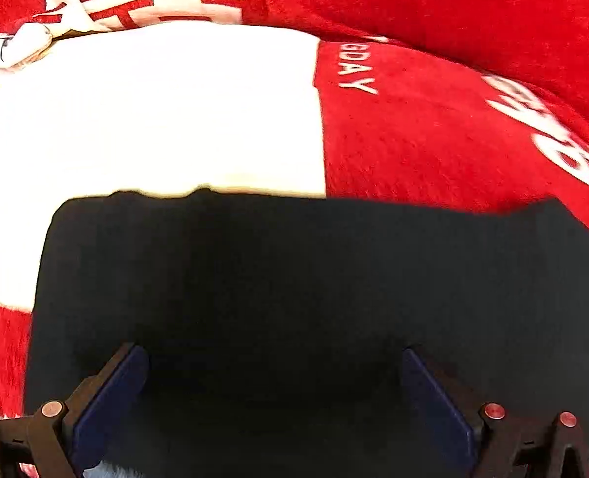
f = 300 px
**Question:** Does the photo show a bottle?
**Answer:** No

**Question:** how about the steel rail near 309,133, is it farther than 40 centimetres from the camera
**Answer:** No steel rail visible

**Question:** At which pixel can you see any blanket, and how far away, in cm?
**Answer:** 121,129, 20.8 centimetres

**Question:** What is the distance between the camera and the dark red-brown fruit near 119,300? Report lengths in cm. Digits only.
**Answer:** No dark red-brown fruit in this image

